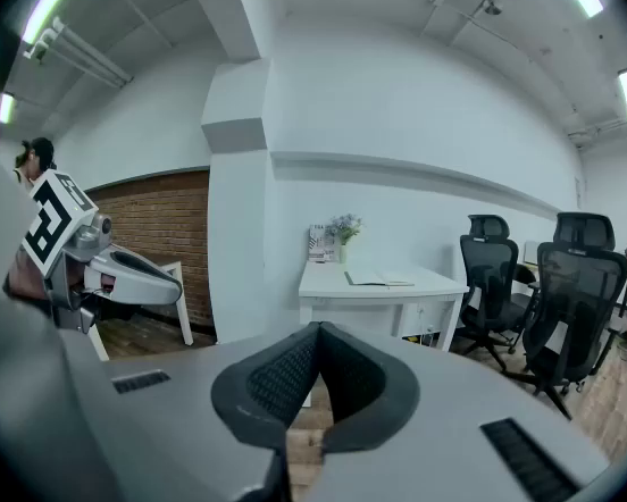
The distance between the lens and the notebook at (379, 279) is 0.793m.
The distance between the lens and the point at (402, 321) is 1.272m.
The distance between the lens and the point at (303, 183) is 1.178m.
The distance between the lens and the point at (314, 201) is 1.194m.
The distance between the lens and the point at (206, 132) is 0.849m.
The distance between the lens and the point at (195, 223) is 1.252m.
